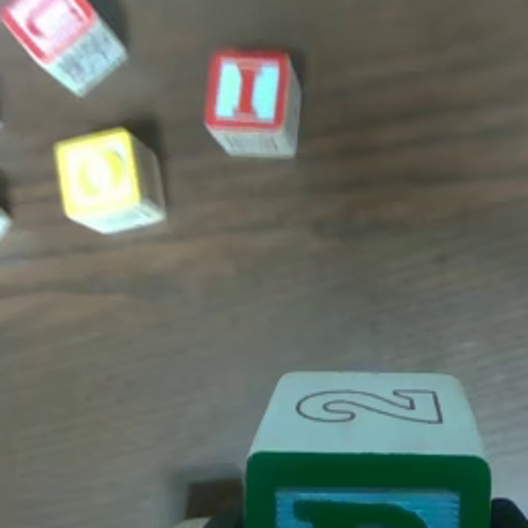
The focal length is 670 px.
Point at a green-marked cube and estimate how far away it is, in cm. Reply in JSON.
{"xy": [367, 463], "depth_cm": 7.8}
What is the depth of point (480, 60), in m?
0.275
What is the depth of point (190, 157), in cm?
28.1
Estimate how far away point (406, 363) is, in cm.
26.6
